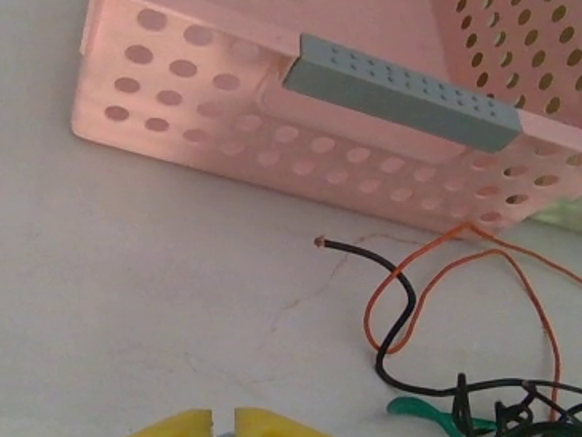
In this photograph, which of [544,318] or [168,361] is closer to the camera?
[168,361]

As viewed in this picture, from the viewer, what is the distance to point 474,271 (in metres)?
0.287

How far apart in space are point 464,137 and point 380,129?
0.090 ft

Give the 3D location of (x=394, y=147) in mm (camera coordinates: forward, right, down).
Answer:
(229, 36, -25)

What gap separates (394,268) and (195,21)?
136mm

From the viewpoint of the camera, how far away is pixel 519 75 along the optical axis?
1.009 feet

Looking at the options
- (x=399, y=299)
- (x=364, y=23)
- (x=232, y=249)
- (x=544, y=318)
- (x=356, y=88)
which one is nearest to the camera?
(x=356, y=88)

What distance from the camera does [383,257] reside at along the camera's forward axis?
0.261 metres

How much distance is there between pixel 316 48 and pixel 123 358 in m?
0.112

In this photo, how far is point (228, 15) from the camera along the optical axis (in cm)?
17.6

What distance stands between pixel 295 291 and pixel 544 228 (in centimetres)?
15.2

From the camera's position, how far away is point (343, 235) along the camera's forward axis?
26.5 centimetres

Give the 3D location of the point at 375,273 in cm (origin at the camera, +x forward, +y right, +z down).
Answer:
(26.2, 3.4, 2.2)

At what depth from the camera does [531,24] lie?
12.20 inches

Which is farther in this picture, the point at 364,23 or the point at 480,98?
the point at 364,23

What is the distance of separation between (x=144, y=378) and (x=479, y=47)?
0.247 metres

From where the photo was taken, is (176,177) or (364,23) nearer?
(176,177)

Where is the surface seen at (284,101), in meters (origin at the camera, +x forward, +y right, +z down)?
(0.206, -0.002, -0.038)

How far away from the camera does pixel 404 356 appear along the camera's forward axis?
0.808 ft

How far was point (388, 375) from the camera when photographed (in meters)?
0.235

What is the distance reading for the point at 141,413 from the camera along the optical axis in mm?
189

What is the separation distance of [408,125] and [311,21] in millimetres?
146

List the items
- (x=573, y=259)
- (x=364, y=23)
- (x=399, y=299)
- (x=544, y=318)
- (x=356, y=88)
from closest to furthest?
(x=356, y=88) → (x=399, y=299) → (x=544, y=318) → (x=573, y=259) → (x=364, y=23)
